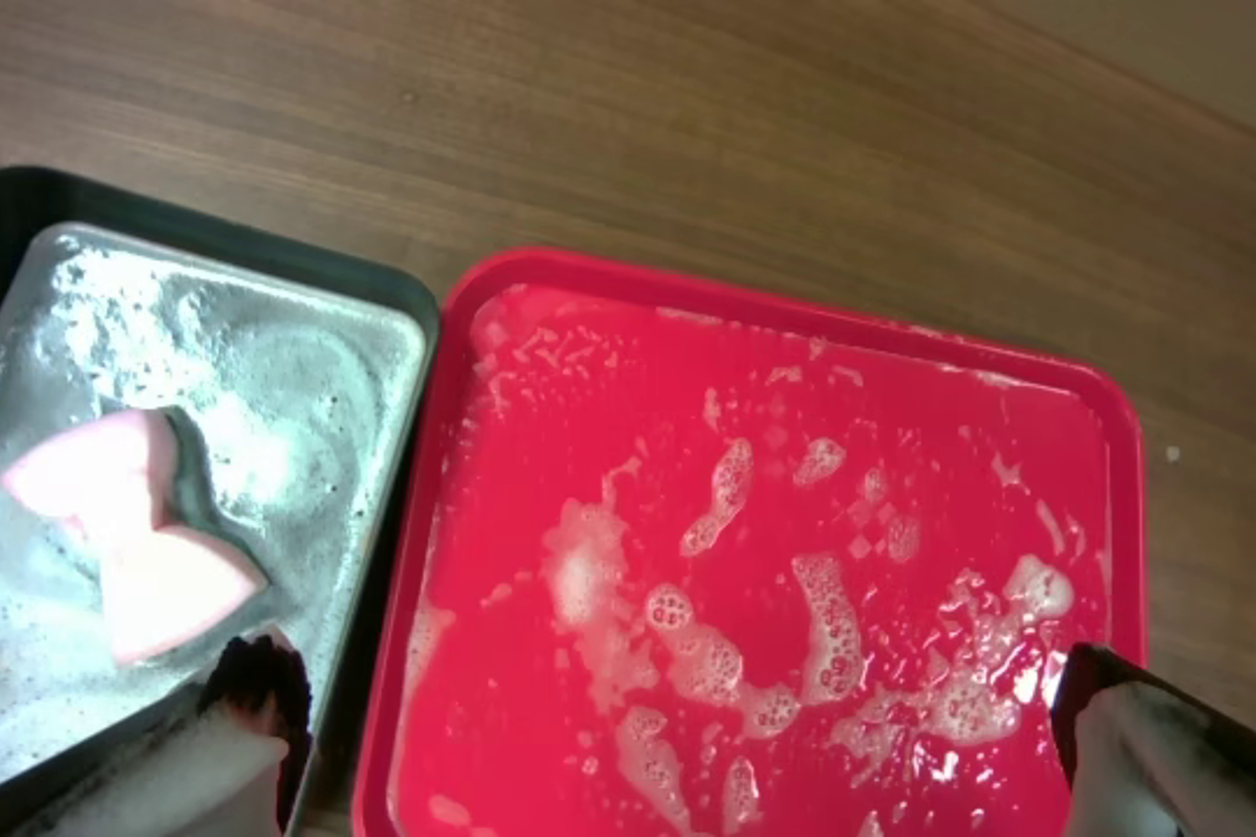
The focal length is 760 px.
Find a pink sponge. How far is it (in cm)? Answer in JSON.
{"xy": [91, 480], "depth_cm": 28.8}
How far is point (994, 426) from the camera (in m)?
0.437
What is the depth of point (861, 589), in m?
0.398
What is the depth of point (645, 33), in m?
0.423
